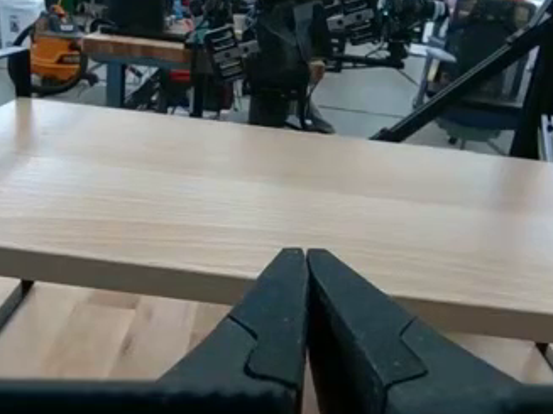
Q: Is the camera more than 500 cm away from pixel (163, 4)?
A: No
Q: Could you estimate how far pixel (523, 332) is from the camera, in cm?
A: Somewhere near 20.3 cm.
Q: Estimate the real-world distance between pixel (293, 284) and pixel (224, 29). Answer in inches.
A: roughly 21.2 in
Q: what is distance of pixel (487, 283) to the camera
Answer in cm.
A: Looks like 21.7 cm.
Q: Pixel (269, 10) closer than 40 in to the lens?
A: Yes
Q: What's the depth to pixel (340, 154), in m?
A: 0.357 m.
